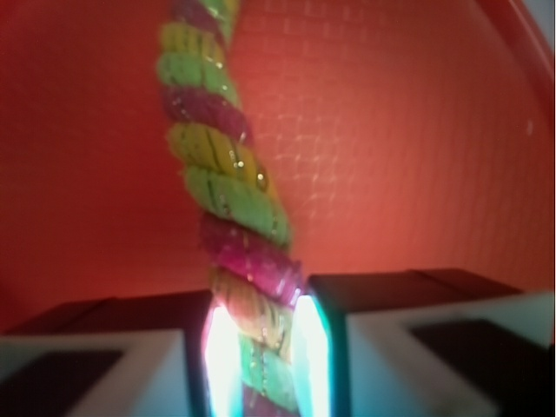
Q: Estimate depth: pixel (39, 228). Use cm.
A: 12 cm
Q: which one closer to camera, pixel (512, 275) or pixel (65, 56)?
A: pixel (65, 56)
Q: What's the depth of pixel (439, 122) in this frame, in cm?
A: 12 cm
Q: How far is pixel (345, 92) from me, looking through this camera, in cm?
A: 12 cm
Q: Range to pixel (294, 92), in cm?
A: 12 cm
Q: What's the camera depth reading for pixel (334, 175), in cm?
A: 13 cm
